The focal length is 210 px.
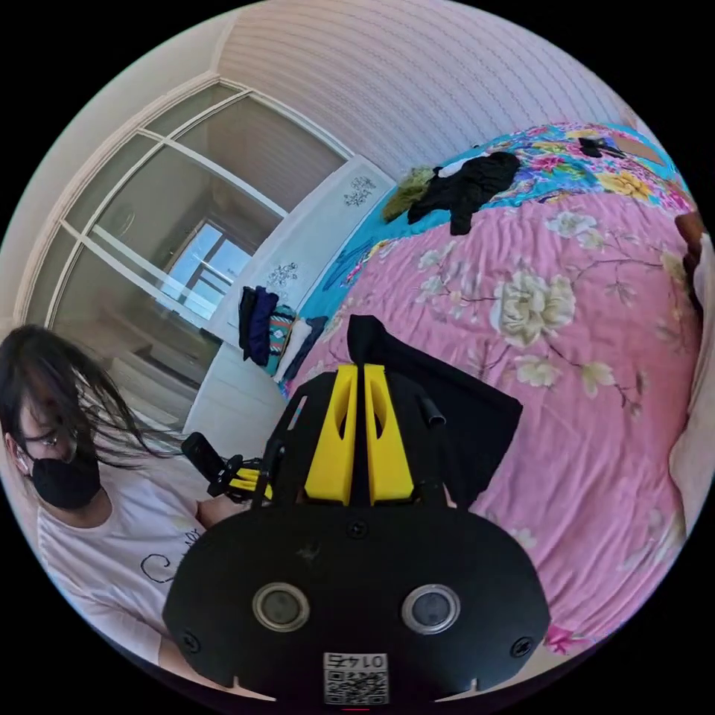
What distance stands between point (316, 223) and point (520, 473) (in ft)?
6.495

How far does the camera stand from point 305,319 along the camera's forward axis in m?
1.434

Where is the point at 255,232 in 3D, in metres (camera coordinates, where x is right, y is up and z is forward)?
(-0.911, 1.167, 1.494)

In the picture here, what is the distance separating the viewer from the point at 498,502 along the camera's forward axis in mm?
236

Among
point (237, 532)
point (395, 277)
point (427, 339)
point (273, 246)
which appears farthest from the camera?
point (273, 246)

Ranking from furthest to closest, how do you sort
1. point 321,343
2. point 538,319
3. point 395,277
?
point 321,343 → point 395,277 → point 538,319

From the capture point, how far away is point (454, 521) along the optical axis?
43mm

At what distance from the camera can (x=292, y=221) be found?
56.58 inches

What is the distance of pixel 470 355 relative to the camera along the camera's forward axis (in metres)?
0.420

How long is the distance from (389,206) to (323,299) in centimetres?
85.6

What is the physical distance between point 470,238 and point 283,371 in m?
1.068

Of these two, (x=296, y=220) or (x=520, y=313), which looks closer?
(x=520, y=313)

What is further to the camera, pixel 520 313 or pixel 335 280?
pixel 335 280

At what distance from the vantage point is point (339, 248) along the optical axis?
165.1 cm

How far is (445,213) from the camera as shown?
0.793 meters

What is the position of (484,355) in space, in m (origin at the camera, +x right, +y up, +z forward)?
(0.268, 0.017, 0.391)

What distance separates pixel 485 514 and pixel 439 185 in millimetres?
1444

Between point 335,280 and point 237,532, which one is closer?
point 237,532

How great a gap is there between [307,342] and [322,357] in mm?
261

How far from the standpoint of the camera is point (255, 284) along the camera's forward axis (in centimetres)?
141.2

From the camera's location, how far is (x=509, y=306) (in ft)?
1.292

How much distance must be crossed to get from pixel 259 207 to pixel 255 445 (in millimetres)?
2182

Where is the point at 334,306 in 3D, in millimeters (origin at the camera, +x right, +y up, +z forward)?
(-144, 347, 1222)
